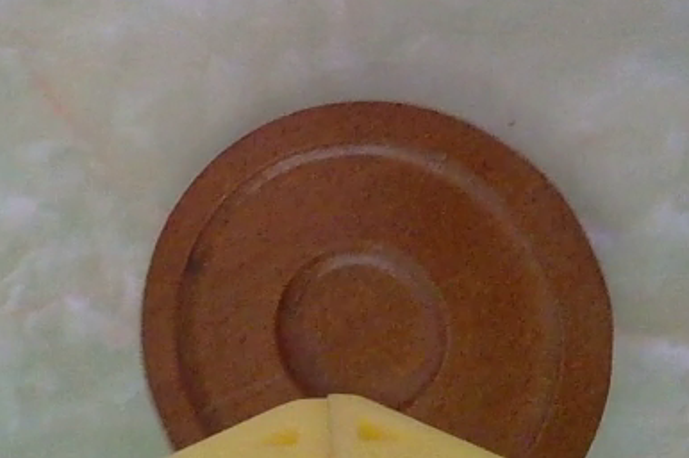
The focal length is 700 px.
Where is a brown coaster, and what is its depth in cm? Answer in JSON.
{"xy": [368, 248], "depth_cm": 16.3}
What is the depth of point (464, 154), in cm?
15.7
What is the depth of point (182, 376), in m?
0.17
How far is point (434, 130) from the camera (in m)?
0.16
